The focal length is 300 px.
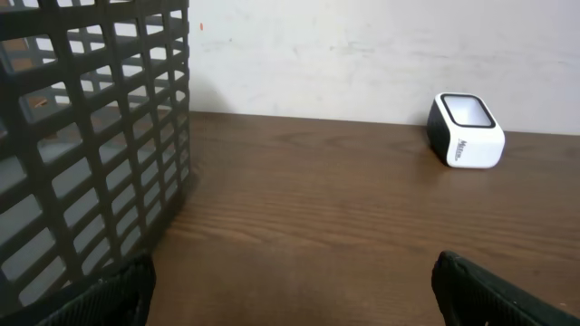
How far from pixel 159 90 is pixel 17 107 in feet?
0.430

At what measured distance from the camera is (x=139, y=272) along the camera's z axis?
0.092m

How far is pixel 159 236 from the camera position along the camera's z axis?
1.041ft

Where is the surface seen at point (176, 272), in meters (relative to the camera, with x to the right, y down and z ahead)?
(-0.113, 0.105, 0.284)

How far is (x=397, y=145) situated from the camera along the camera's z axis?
1.745 ft

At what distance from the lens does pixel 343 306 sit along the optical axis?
0.261 m

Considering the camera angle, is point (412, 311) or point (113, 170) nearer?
point (113, 170)

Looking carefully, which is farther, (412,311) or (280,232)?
(280,232)

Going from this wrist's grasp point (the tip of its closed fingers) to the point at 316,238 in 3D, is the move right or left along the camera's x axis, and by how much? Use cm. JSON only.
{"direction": "right", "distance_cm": 2.8}

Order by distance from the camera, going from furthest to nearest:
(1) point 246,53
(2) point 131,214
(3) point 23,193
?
(1) point 246,53
(2) point 131,214
(3) point 23,193

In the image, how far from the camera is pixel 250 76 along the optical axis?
580mm

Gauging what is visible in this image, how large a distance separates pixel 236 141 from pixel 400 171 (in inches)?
10.88

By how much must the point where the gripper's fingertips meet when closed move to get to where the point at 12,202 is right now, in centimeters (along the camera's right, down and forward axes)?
(-12.7, -1.6, 3.8)

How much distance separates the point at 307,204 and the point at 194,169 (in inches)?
7.06

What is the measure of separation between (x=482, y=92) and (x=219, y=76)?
518 millimetres

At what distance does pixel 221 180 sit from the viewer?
0.414 metres

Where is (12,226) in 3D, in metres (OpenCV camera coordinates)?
(-0.134, 0.030, 0.139)

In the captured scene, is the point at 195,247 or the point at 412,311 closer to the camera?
the point at 412,311

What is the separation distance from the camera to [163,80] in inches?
9.96

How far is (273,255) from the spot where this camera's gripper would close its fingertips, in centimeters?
22.1

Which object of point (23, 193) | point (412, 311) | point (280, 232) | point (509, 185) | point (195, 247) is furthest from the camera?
point (509, 185)

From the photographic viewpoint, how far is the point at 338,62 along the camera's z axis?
557mm

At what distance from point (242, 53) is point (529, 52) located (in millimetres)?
529

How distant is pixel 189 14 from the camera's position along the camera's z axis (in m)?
0.529

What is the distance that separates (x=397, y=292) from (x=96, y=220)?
0.850 feet

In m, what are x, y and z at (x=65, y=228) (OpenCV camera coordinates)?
(-0.131, 0.037, 0.168)

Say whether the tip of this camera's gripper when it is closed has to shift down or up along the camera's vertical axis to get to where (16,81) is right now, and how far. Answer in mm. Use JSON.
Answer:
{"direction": "up", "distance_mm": 69}
